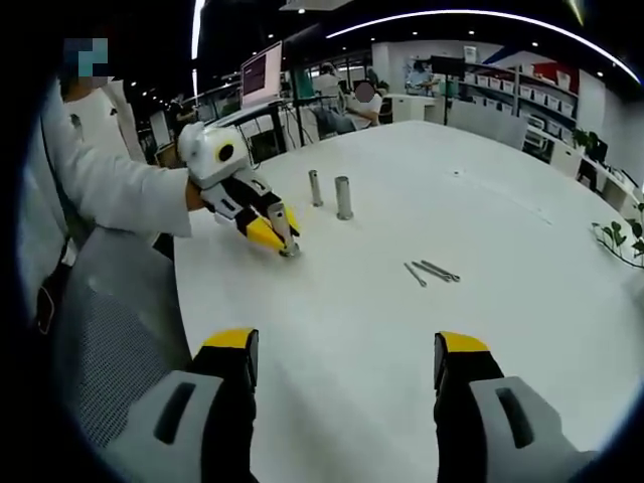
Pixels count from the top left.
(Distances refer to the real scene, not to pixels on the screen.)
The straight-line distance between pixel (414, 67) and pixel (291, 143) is 4149 mm.
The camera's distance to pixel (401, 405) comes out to 131 mm.
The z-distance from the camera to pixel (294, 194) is 410 mm.
